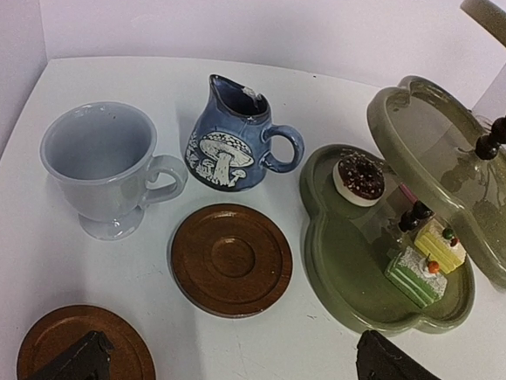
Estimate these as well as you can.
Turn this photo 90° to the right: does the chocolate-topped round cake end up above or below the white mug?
below

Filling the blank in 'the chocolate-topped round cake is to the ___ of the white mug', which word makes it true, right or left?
right

